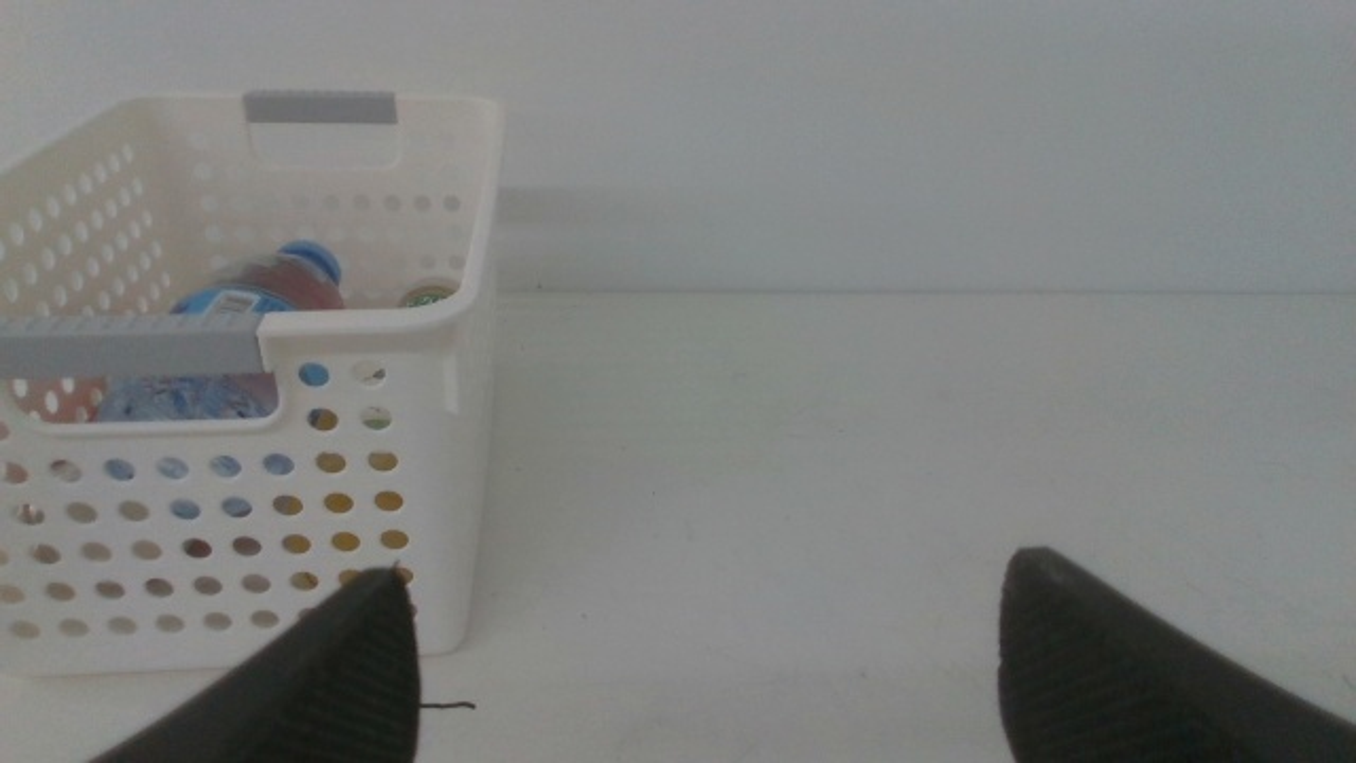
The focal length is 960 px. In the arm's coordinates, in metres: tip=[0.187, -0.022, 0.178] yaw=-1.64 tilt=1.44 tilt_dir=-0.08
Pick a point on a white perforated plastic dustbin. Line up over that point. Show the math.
White perforated plastic dustbin: at (191, 526)
Spot straight below the gripper: below the picture
Error right in the picture: about -0.148 m
Error up in the picture: about 0.151 m
Picture right, in the arm's axes = (cos(yaw), sin(yaw)) = (cos(-1.64), sin(-1.64)) = (-0.069, -0.998)
Picture up, in the arm's axes = (-sin(yaw), cos(yaw)) = (0.998, -0.069)
Move = error right * picture right + error up * picture up = -0.148 * (-0.069, -0.998) + 0.151 * (0.998, -0.069) = (0.161, 0.137) m
Target = tip + move = (0.187, -0.022) + (0.161, 0.137) = (0.348, 0.115) m
Distance to move = sqrt(0.161^2 + 0.137^2) = 0.211 m
Lined up before the move (within 0.02 m)? 0.211 >= 0.02, so no
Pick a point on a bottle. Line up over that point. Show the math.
Bottle: at (280, 282)
Spot straight below the gripper: below the picture
Error right in the picture: about -0.156 m
Error up in the picture: about 0.268 m
Picture right, in the arm's axes = (cos(yaw), sin(yaw)) = (cos(-1.64), sin(-1.64)) = (-0.069, -0.998)
Picture up, in the arm's axes = (-sin(yaw), cos(yaw)) = (0.998, -0.069)
Move = error right * picture right + error up * picture up = -0.156 * (-0.069, -0.998) + 0.268 * (0.998, -0.069) = (0.278, 0.137) m
Target = tip + move = (0.187, -0.022) + (0.278, 0.137) = (0.465, 0.115) m
Distance to move = sqrt(0.278^2 + 0.137^2) = 0.310 m
Lined up before the move (within 0.02 m)? 0.310 >= 0.02, so no
